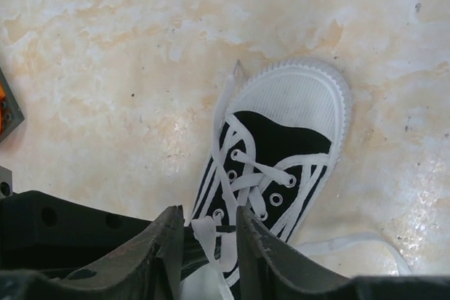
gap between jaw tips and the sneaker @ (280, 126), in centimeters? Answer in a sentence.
Measured at the fingertips, my distance to the sneaker @ (280, 126) is 9.8 cm.

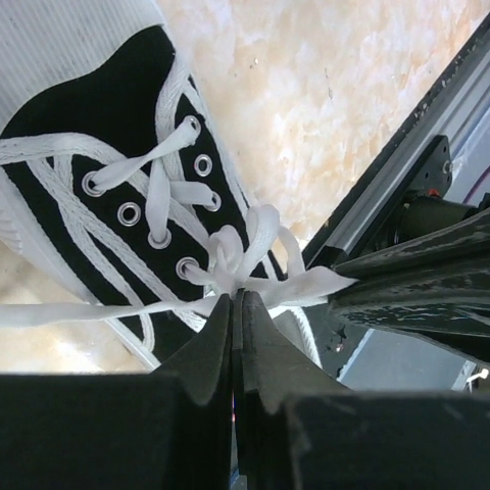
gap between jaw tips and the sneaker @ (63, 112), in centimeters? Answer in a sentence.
Measured at the fingertips, my distance to the sneaker @ (63, 112) is 8.5 cm.

